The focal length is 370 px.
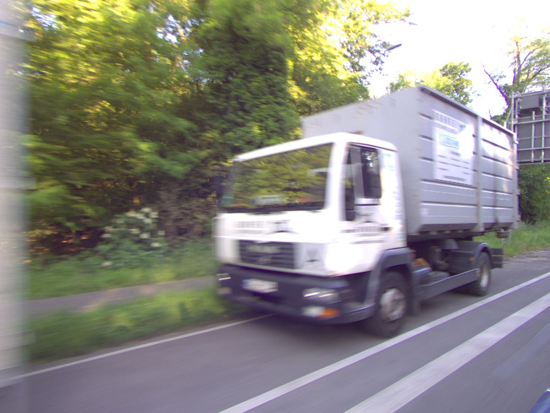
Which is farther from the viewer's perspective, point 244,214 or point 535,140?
point 535,140

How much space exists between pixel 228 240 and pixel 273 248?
0.96 m

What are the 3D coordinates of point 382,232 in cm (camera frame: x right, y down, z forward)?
(127, 30, 440)

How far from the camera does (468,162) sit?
6.26 metres

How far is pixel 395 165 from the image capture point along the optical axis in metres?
4.79

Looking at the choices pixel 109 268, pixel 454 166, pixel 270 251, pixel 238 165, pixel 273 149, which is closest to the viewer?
pixel 270 251

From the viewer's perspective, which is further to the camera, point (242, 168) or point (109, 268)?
point (109, 268)

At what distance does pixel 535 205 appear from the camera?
115 ft

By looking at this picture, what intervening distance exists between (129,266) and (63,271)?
1.51 meters

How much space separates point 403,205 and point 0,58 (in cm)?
428

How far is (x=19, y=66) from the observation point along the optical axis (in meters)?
2.26

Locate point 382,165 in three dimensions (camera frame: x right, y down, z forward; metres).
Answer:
(1.33, -0.49, 4.59)

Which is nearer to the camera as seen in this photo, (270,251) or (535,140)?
(270,251)

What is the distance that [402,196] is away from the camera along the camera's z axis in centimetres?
536

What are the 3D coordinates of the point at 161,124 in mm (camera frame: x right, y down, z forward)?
(-3743, -2602, 12014)

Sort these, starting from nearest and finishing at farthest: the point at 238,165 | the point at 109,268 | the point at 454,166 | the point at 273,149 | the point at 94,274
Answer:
the point at 273,149 < the point at 238,165 < the point at 454,166 < the point at 94,274 < the point at 109,268

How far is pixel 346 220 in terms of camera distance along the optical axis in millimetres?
4011

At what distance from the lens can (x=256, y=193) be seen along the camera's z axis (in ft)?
16.2

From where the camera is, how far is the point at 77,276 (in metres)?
8.02

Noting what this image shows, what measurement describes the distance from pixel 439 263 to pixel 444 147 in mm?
1834

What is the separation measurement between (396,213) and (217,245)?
8.07ft

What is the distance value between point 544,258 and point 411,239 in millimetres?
9115

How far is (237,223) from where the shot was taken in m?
4.98
